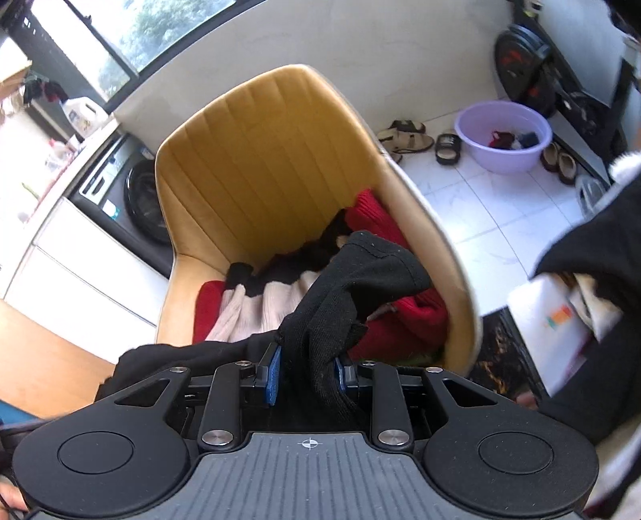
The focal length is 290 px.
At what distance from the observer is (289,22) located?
3.371ft

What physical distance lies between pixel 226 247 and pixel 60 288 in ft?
2.45

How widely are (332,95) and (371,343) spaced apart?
15.62 inches

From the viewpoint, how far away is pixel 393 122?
58.27 inches

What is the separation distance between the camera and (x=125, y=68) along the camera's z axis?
116.1cm

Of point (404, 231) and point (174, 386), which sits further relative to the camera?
point (404, 231)

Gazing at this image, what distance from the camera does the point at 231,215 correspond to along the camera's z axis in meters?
0.59

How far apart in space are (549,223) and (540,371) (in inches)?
35.30

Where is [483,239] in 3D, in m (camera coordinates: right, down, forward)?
(0.655, -0.154, 0.969)

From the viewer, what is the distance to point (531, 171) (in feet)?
3.16

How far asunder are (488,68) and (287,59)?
3.598ft

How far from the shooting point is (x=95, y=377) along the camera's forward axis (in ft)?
2.57

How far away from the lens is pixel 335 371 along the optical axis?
0.345 feet

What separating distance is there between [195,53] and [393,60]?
3.260 feet

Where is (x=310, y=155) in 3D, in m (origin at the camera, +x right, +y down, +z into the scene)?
(0.009, -0.222, 0.502)

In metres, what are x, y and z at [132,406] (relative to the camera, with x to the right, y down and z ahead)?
(-0.044, 0.032, 0.063)

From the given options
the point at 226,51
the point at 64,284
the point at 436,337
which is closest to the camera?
the point at 436,337

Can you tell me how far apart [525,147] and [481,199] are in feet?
1.17

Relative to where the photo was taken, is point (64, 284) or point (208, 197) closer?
point (208, 197)

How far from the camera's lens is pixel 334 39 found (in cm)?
110.5

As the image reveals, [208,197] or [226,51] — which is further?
[226,51]

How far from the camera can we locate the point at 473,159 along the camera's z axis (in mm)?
1160

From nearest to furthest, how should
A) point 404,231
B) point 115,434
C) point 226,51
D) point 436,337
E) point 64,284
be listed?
point 115,434 < point 436,337 < point 404,231 < point 64,284 < point 226,51
